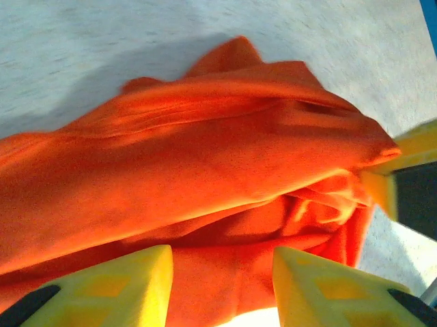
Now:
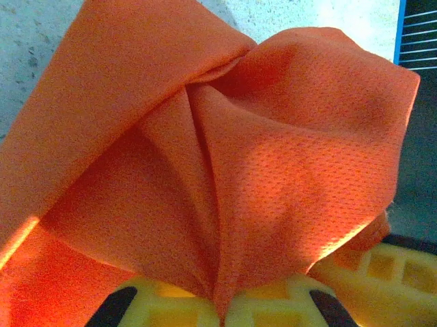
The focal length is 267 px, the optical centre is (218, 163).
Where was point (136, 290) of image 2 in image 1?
on the gripper
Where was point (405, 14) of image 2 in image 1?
out of view
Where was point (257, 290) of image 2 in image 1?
on the gripper
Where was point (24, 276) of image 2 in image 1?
out of view
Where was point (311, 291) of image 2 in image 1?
on the gripper
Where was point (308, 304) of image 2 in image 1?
on the gripper
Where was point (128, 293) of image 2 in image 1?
on the gripper
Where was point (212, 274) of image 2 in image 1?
on the gripper
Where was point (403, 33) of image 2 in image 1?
out of view
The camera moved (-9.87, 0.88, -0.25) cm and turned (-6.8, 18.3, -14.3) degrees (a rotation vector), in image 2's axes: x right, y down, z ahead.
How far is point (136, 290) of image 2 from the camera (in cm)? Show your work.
Same point in image 1: it moves with the camera, so can't triangulate
Estimated depth ≈ 6.2 cm
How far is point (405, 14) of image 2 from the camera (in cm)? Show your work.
Same point in image 1: out of view, so can't triangulate
Estimated depth ≈ 57.8 cm
